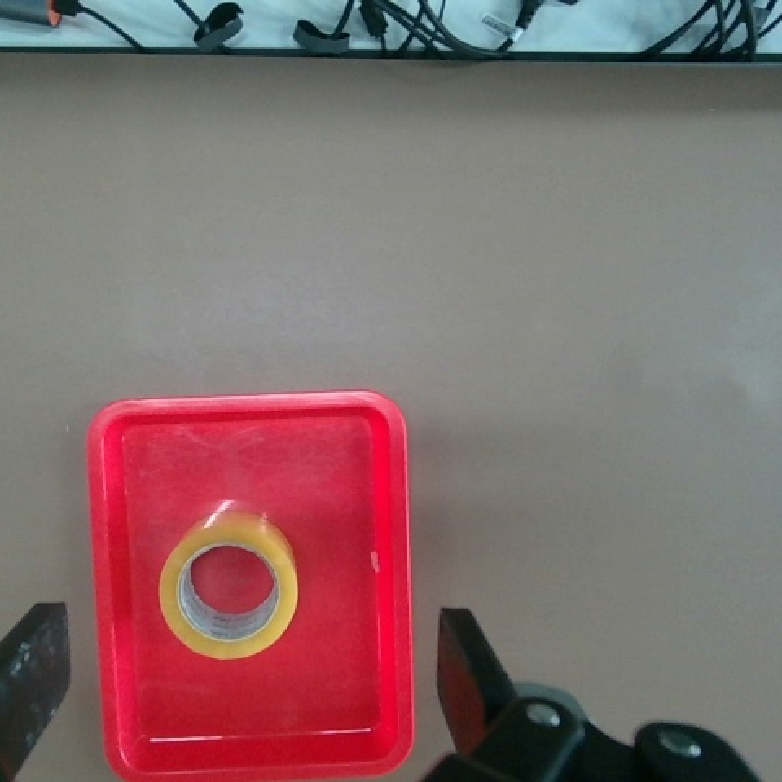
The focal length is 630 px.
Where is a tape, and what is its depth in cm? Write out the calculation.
Location: (215, 634)
Edges: (180, 639), (282, 536)
Size in pixels = sqrt((282 - 180)^2 + (639 - 536)^2) = 145 px
Physical size: about 11.7 cm
Depth = focal length * physical size / size in pixels = 630 * 11.7 / 145 = 50.8 cm
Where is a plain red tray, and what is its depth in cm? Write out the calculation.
Location: (320, 704)
Edges: (96, 594), (408, 581)
Size in pixels = sqrt((408 - 96)^2 + (594 - 581)^2) = 312 px
Physical size: about 26.7 cm
Depth = focal length * physical size / size in pixels = 630 * 26.7 / 312 = 53.9 cm
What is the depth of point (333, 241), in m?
0.55
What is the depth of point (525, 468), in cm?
56.1
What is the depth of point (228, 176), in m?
0.55
